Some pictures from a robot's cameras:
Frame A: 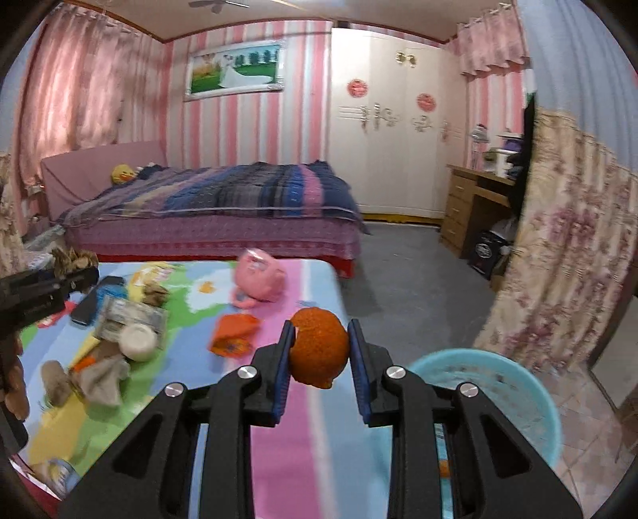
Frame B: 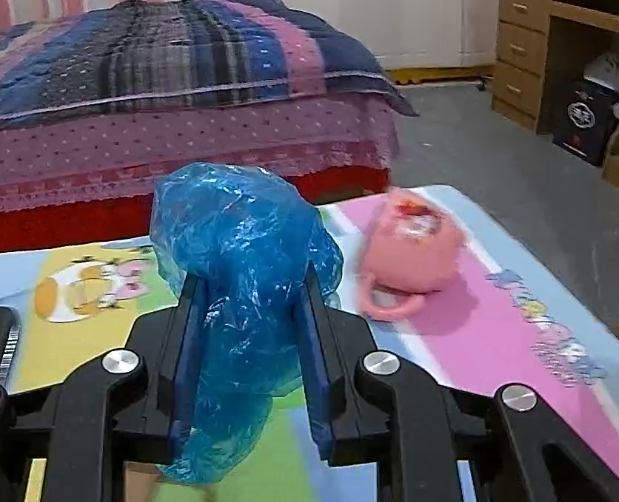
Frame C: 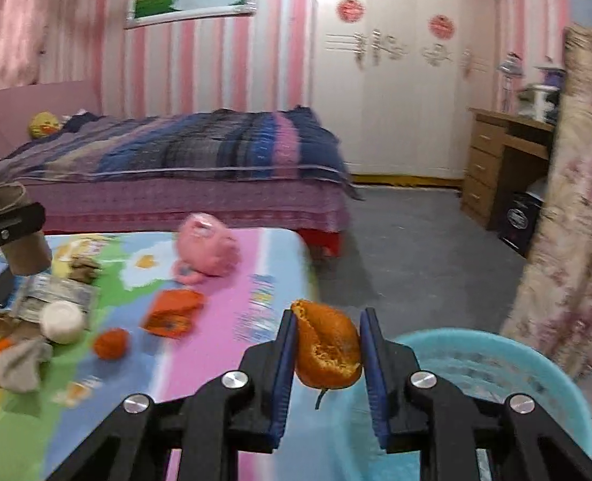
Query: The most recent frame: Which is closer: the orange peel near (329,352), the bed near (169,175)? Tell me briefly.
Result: the orange peel
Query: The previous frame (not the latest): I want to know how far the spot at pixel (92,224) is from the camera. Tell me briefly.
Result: Looks like 105.7 centimeters.
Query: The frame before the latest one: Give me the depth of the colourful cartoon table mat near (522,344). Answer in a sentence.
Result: It's roughly 31.7 centimeters from the lens.
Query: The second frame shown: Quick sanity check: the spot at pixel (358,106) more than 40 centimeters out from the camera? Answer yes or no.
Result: Yes.
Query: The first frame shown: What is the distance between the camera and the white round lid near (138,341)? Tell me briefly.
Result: 26.5 centimeters from the camera.
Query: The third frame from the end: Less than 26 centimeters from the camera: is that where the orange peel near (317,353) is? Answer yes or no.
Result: Yes.
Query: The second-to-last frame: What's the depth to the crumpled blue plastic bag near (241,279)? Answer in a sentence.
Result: It's roughly 10.9 centimeters from the lens.
